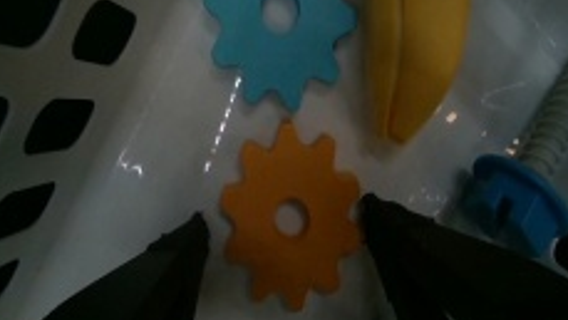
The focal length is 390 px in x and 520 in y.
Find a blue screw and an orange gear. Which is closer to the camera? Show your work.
Blue screw: at (514, 202), depth ≈ 12.4 cm
Orange gear: at (281, 264), depth ≈ 14.6 cm
Depths: 12.4 < 14.6
Answer: blue screw
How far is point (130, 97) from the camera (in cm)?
13.9
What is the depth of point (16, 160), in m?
0.102
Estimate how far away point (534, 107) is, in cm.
14.4
